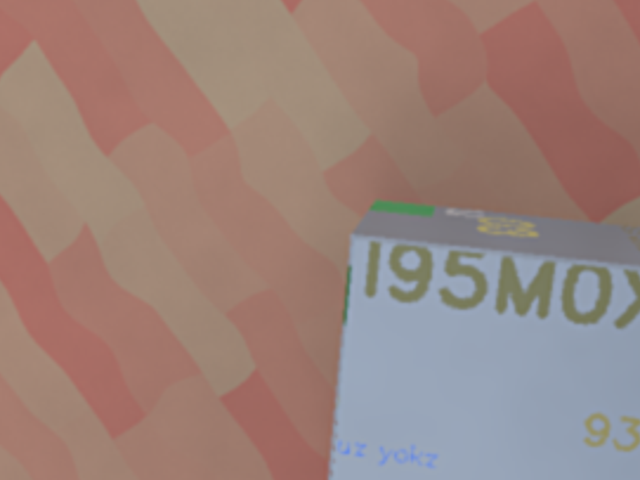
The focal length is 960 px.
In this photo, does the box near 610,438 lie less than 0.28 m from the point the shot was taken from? Yes.
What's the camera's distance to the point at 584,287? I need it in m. 0.190
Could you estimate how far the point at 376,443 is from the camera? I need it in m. 0.203
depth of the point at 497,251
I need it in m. 0.192
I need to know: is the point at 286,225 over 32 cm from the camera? No.
